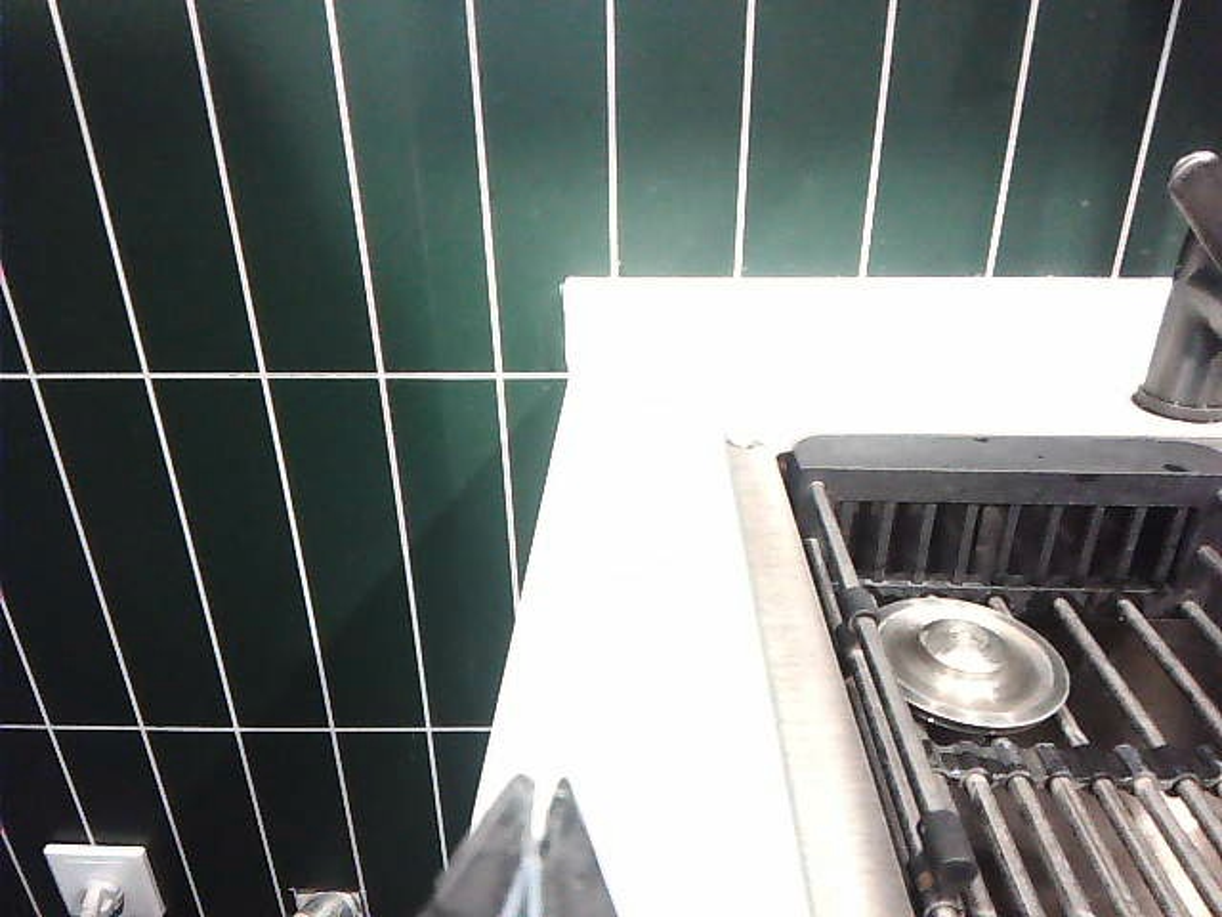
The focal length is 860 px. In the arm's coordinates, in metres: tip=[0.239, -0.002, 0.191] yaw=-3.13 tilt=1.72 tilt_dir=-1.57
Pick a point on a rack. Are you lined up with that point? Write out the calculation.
Rack: at (1032, 763)
Spot straight below the gripper: below the picture
Gap right in the picture ≈ 0.161 m
Gap up in the picture ≈ 0.202 m
Picture right, in the arm's axes = (cos(yaw), sin(yaw)) = (cos(-3.13), sin(-3.13)) = (-1.000, -0.012)
Picture up, in the arm's axes = (-sin(yaw), cos(yaw)) = (0.012, -1.000)
Move = gap right * picture right + gap up * picture up = 0.161 * (-1.000, -0.012) + 0.202 * (0.012, -1.000) = (-0.159, -0.204) m
Goal = tip + move = (0.239, -0.002) + (-0.159, -0.204) = (0.080, -0.206) m
Distance to move = sqrt((-0.159)^2 + (-0.204)^2) = 0.259 m
Lined up (within 0.02 m)? 0.259 >= 0.02, so no
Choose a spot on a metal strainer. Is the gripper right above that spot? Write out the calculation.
Metal strainer: at (970, 661)
Spot straight below the gripper: below the picture
Gap right in the picture ≈ 0.152 m
Gap up in the picture ≈ 0.245 m
Picture right, in the arm's axes = (cos(yaw), sin(yaw)) = (cos(-3.13), sin(-3.13)) = (-1.000, -0.012)
Picture up, in the arm's axes = (-sin(yaw), cos(yaw)) = (0.012, -1.000)
Move = gap right * picture right + gap up * picture up = 0.152 * (-1.000, -0.012) + 0.245 * (0.012, -1.000) = (-0.149, -0.247) m
Goal = tip + move = (0.239, -0.002) + (-0.149, -0.247) = (0.090, -0.249) m
Distance to move = sqrt((-0.149)^2 + (-0.247)^2) = 0.288 m
Lined up (within 0.02 m)? 0.288 >= 0.02, so no
